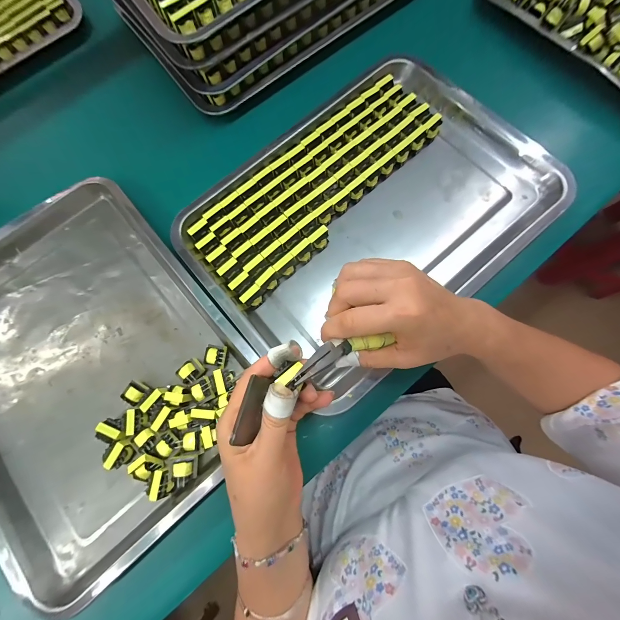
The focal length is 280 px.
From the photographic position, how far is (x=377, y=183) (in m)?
0.333

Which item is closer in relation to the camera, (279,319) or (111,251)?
(279,319)

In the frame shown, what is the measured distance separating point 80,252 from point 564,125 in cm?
64.1

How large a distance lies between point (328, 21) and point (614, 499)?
577mm

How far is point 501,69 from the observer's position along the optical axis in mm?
421

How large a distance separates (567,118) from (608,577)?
1.564 feet

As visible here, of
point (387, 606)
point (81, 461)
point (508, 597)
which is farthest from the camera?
point (81, 461)

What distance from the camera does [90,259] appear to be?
34.5cm

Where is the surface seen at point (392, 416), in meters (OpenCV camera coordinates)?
(0.113, 0.145, 0.379)

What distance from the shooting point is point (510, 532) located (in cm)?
19.7

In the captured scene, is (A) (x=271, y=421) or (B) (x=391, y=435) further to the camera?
(B) (x=391, y=435)

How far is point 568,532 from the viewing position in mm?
180

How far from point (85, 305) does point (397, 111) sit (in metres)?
0.441

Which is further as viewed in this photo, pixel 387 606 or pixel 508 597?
pixel 387 606

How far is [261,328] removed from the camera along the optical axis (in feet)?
0.986

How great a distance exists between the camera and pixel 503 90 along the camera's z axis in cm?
43.5

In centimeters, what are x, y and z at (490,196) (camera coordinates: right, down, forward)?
(21.4, -13.4, 33.1)

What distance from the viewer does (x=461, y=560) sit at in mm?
199

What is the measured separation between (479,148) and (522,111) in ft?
0.529

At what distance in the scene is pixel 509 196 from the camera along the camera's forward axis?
1.071 feet

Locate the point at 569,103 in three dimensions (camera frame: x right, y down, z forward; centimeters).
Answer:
(33.1, -26.3, 35.5)

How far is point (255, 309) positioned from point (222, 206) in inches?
4.96

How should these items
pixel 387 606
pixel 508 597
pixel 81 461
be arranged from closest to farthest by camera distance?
pixel 508 597
pixel 387 606
pixel 81 461
